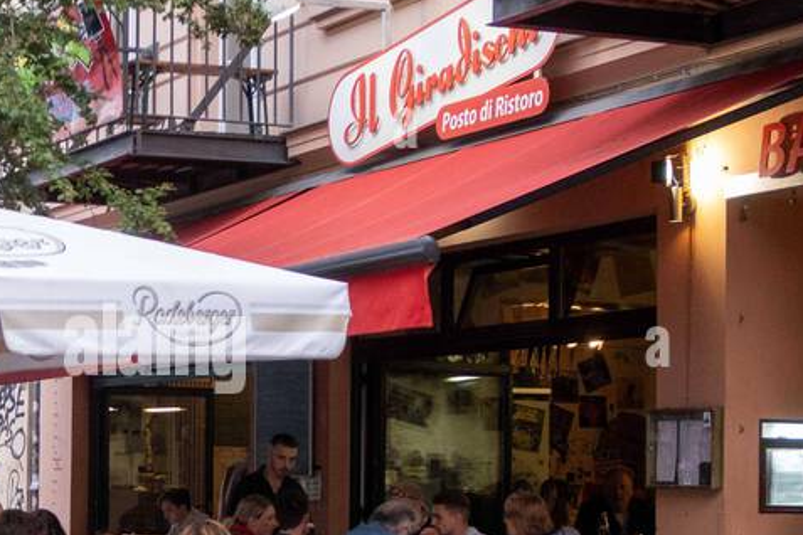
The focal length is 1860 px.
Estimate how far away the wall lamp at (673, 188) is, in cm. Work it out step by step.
Edges: (668, 152), (679, 224)
Physical span ≈ 40.2 cm
Span in the image = √((679 − 668)² + (224 − 152)²) = 73 px
Depth = focal length × physical span / span in the image = 1860 × 40.2 / 73 = 1024.3 cm
